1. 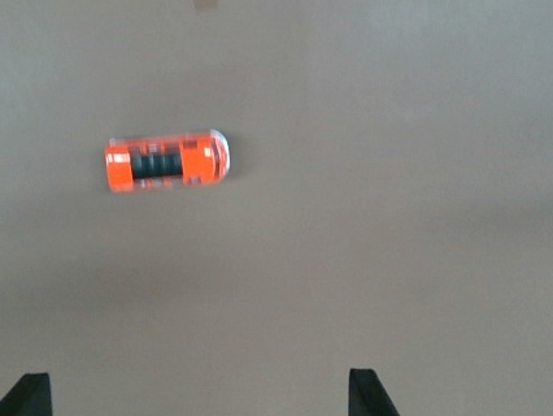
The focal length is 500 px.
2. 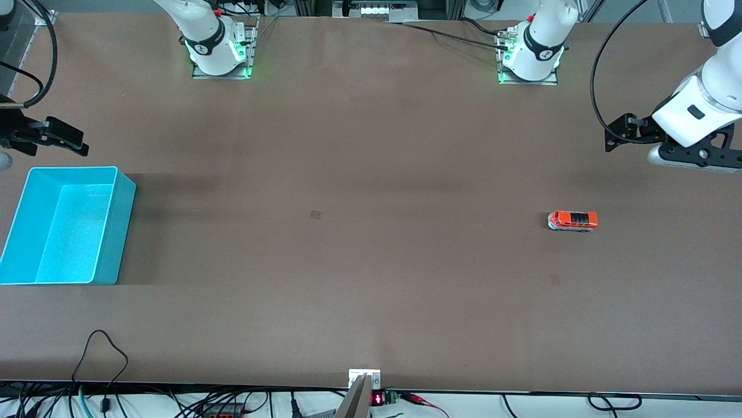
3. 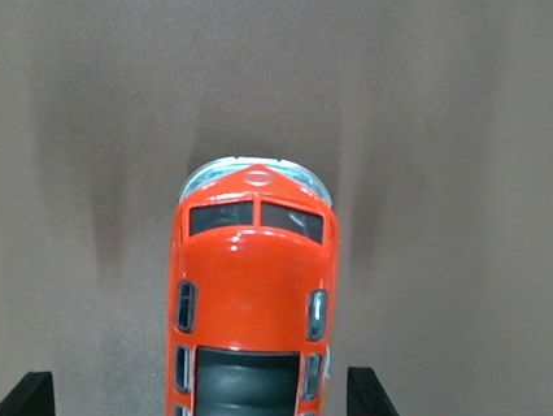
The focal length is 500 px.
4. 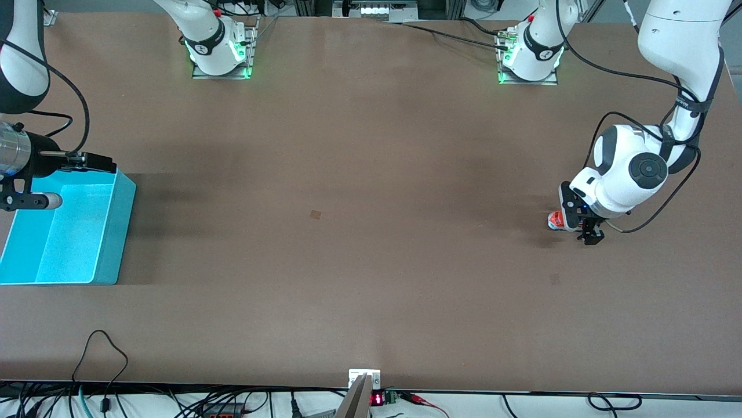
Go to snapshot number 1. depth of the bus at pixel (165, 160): 488 mm
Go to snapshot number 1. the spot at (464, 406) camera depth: 622 mm
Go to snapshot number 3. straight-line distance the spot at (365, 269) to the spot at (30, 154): 118 mm
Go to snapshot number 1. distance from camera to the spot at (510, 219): 566 mm
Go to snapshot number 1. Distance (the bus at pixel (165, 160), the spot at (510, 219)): 375 mm
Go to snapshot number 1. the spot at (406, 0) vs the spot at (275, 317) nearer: the spot at (406, 0)
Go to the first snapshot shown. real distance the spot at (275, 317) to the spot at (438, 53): 332 mm
